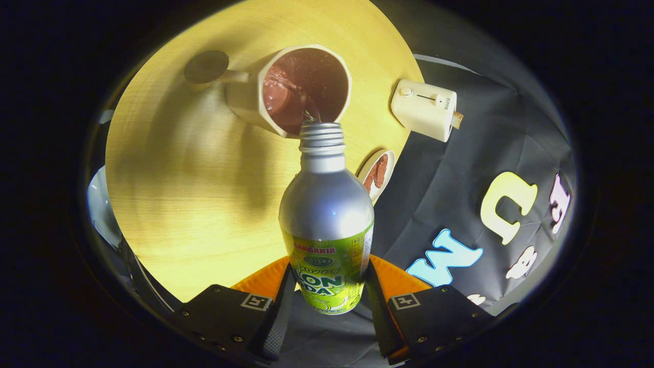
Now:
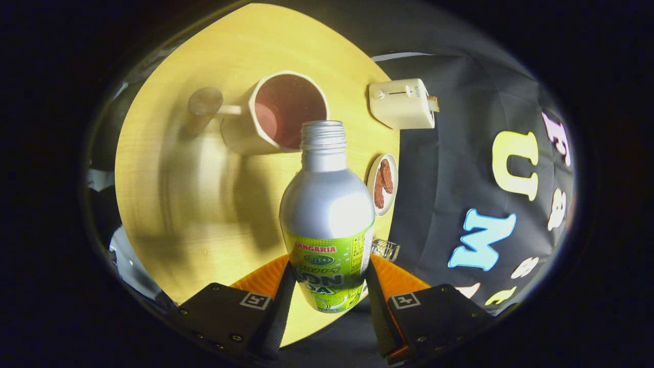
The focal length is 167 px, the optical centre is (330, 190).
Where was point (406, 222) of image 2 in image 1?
[382, 218]
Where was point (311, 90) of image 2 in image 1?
[338, 71]
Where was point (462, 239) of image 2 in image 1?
[426, 253]
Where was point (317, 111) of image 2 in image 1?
[336, 93]
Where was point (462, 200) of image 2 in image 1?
[441, 217]
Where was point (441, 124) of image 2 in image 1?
[453, 140]
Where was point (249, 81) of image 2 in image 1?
[272, 45]
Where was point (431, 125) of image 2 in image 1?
[444, 139]
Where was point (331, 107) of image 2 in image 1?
[353, 91]
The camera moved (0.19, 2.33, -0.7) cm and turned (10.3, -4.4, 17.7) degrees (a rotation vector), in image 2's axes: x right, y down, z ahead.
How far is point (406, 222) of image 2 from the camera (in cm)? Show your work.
Match in image 1: (382, 218)
Lens distortion: too large to triangulate
Estimated depth ≈ 71.2 cm
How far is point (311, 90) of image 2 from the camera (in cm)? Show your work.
Match in image 1: (338, 71)
Lens distortion: too large to triangulate
Estimated depth ≈ 16.0 cm
